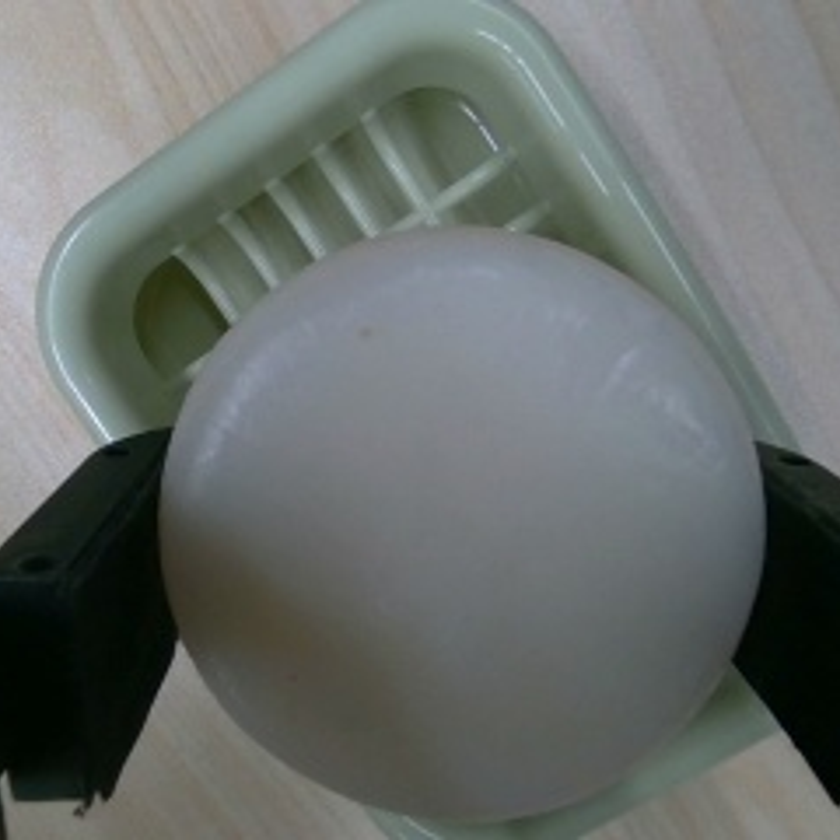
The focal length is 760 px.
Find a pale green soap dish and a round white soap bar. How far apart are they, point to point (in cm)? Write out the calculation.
Pale green soap dish: at (421, 124), depth ≈ 11.0 cm
Round white soap bar: at (463, 502), depth ≈ 7.3 cm
Gap across the image ≈ 5.1 cm
Depth gap = 11.0 - 7.3 = 3.7 cm
Total distance = sqrt(gap across the image^2 + depth gap^2) = sqrt(5.1^2 + 3.7^2) = 6.3 cm
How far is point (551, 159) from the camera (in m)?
0.098
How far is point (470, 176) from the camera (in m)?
0.109
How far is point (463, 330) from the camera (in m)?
0.072
